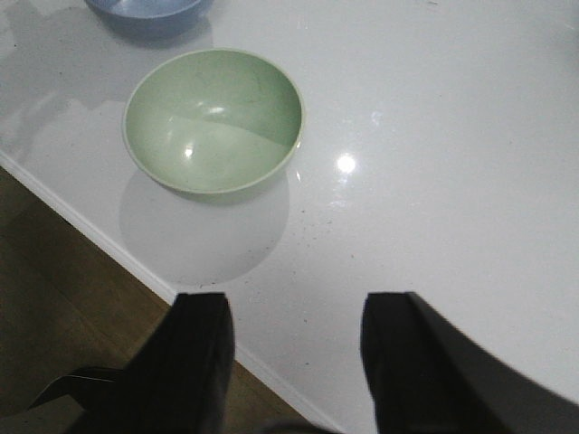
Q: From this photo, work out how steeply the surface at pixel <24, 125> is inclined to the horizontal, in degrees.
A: 0°
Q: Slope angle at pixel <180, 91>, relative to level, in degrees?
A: 67°
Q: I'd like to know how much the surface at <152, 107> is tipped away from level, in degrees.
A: 66°
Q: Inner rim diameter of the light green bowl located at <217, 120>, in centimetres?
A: 12 cm
